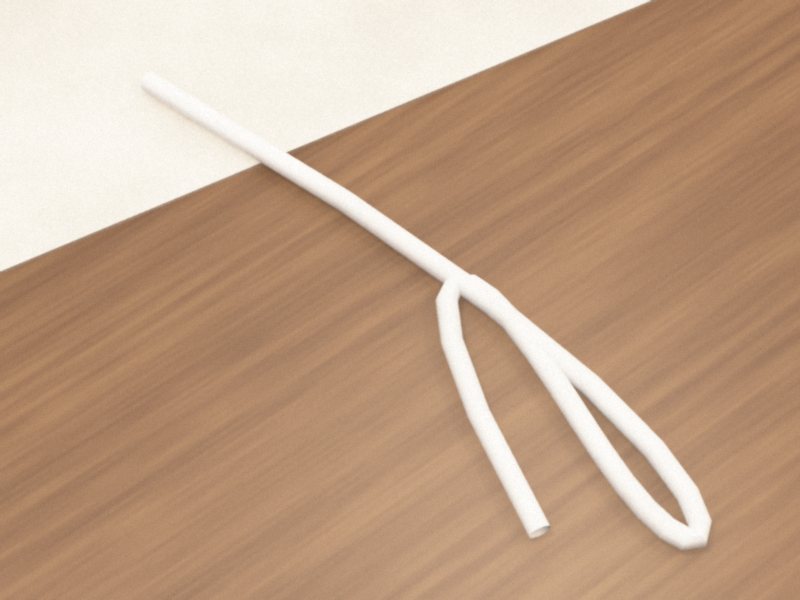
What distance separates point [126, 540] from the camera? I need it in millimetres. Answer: 335 millimeters
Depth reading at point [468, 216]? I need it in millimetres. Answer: 375 millimeters
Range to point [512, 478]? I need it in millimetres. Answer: 337 millimeters
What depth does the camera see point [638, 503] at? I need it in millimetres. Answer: 335 millimeters
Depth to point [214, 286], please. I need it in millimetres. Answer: 365 millimeters
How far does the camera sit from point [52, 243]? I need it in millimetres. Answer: 369 millimeters
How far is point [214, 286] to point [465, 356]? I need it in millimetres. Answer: 58 millimeters
